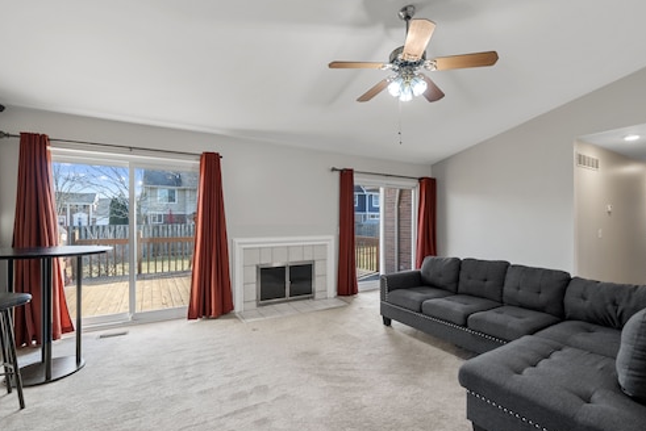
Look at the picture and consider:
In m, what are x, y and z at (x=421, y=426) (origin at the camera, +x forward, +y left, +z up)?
(1.94, -0.61, -1.29)

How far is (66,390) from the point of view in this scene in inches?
97.0

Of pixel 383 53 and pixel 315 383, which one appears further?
pixel 383 53

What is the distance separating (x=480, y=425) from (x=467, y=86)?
325cm

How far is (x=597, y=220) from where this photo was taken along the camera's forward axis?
457 centimetres

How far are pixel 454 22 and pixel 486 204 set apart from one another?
3384mm

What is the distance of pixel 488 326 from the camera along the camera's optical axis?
2.65m

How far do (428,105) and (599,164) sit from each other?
2.93 metres

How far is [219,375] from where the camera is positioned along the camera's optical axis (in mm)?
2667

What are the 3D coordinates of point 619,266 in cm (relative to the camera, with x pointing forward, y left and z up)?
(493, -467, -80)

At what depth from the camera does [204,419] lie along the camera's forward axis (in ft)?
6.83

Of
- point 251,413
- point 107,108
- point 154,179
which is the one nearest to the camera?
point 251,413

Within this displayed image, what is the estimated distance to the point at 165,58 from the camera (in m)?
2.85

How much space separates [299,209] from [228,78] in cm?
223

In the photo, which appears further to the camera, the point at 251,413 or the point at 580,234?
the point at 580,234

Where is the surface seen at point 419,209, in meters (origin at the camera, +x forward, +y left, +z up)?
(6.12, -1.83, 0.10)

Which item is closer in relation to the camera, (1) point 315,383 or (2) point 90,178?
(1) point 315,383

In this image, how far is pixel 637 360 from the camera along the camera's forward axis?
1.39 m

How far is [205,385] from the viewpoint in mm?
2509

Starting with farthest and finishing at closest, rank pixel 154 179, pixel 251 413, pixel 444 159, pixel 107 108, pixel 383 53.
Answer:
pixel 444 159 > pixel 154 179 > pixel 107 108 > pixel 383 53 > pixel 251 413

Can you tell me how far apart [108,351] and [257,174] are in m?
2.62

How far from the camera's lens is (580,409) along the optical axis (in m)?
1.37

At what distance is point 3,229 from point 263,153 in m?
2.83
